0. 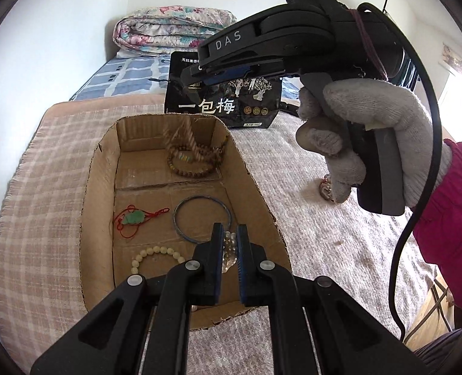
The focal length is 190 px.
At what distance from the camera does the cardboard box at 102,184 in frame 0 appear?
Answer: 18.1 centimetres
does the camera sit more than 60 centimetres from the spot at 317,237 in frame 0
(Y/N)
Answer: N
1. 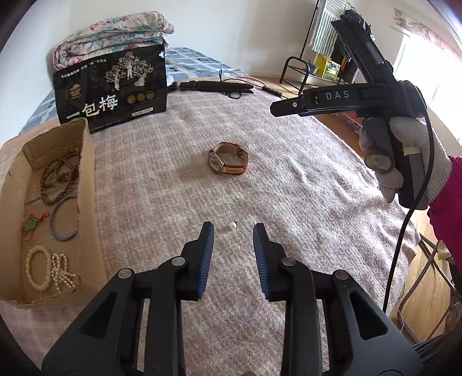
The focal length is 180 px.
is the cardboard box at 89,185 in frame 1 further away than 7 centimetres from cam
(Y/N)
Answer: Y
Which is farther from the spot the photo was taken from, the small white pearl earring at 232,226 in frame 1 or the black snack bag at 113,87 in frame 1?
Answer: the black snack bag
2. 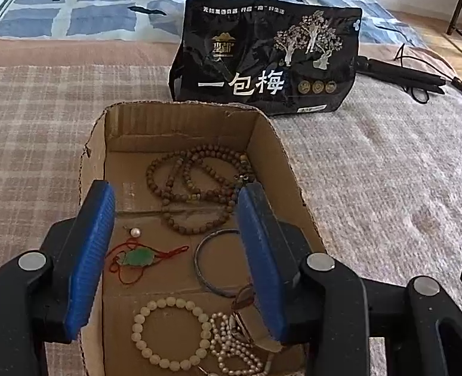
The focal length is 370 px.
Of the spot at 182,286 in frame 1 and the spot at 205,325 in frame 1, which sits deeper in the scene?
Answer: the spot at 205,325 in frame 1
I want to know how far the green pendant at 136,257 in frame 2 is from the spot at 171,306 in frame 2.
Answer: 5.2 centimetres
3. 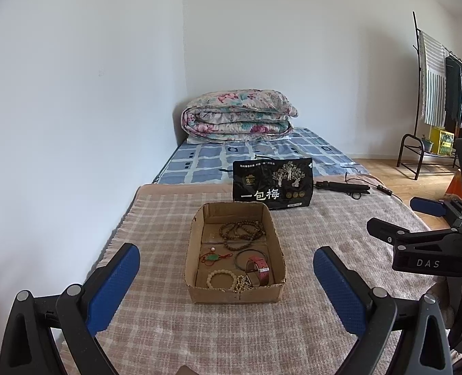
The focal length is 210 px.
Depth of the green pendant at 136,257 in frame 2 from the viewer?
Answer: 30.3 centimetres
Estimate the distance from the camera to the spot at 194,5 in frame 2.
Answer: 34.4 centimetres
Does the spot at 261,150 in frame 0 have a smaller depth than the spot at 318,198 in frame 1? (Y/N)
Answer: N
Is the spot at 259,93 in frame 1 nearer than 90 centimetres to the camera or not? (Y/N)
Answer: Y
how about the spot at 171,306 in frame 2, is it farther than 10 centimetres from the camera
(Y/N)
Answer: Y
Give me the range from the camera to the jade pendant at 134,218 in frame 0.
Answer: 19.9 centimetres
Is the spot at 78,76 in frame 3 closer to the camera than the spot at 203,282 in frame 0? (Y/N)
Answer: N
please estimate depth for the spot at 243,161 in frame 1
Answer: 27.9 centimetres
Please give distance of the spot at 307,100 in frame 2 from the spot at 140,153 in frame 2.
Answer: 22.6 centimetres
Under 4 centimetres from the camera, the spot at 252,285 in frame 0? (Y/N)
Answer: N
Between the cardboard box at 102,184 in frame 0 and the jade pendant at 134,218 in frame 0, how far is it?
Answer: 5.7 centimetres
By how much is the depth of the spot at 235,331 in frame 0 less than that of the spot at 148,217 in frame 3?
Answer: 44.1 centimetres
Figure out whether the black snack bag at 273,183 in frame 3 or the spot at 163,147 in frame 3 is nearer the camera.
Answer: the black snack bag at 273,183 in frame 3
